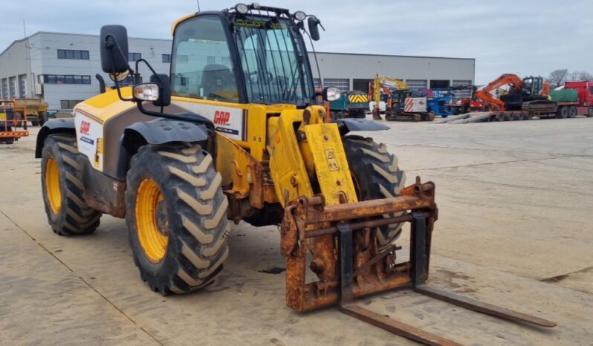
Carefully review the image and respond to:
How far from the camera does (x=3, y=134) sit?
20.5 m

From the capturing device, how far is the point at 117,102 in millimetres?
6102

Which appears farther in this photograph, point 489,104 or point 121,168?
point 489,104

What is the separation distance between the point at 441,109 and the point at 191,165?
3621 centimetres

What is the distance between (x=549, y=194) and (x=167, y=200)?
723 centimetres

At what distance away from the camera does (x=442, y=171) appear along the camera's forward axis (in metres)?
12.1

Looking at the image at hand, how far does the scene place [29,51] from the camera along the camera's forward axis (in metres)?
53.1

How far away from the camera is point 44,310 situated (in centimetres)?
422

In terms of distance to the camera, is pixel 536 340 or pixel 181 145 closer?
pixel 536 340

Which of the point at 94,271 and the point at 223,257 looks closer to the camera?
the point at 223,257

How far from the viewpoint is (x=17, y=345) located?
12.0ft

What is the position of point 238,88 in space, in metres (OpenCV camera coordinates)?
(-0.52, -0.75, 4.88)

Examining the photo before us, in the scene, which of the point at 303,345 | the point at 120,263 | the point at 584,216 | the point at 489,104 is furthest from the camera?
the point at 489,104

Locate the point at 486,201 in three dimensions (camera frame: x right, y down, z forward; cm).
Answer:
(300, 45, 870)

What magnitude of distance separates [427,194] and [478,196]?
5.07 m

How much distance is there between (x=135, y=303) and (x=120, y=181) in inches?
56.2

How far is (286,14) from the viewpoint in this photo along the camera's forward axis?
5.44 m

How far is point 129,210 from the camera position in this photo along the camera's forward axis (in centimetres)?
479

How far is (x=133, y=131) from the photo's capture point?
502 centimetres

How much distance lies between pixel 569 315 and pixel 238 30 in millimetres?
3589

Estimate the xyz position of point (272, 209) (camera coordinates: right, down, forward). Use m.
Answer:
(-0.22, 0.33, 5.00)

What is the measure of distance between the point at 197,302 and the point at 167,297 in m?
0.28

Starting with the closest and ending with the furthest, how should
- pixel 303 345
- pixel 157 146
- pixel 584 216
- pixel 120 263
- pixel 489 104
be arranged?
pixel 303 345, pixel 157 146, pixel 120 263, pixel 584 216, pixel 489 104
